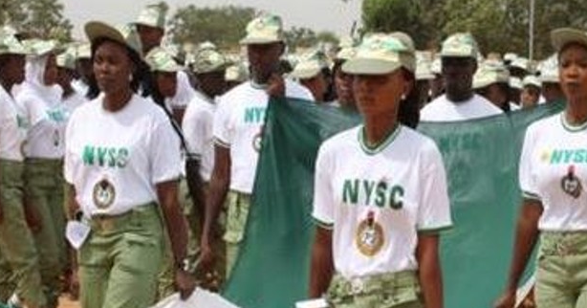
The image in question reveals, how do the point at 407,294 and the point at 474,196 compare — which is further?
the point at 474,196

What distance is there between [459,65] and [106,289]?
9.86 ft

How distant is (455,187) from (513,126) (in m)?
0.53

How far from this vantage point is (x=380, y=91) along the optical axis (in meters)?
6.21

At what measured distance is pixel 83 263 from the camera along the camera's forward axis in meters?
8.12

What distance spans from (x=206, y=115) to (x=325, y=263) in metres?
5.71

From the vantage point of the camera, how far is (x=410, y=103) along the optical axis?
21.6 ft

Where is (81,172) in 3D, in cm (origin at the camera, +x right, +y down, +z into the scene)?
(-113, 10, 805)

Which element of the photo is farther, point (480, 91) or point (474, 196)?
point (480, 91)

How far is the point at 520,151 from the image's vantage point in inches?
366

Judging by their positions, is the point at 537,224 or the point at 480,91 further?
the point at 480,91

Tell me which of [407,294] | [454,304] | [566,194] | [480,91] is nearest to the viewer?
[407,294]

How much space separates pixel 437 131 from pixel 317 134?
0.78 meters

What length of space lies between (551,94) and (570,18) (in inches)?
2257

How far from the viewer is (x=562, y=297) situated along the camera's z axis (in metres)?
7.24

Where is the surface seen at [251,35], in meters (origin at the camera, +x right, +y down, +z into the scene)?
(-0.26, -0.73, 9.32)

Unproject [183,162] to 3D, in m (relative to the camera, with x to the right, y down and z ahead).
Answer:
(-0.60, 0.04, 8.16)

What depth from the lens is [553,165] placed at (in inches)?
285

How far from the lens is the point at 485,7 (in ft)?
219

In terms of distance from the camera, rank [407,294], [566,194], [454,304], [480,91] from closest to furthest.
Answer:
[407,294], [566,194], [454,304], [480,91]

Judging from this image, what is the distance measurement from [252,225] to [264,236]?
10 centimetres

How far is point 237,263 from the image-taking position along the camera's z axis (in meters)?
8.93

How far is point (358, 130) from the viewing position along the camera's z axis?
6.43m
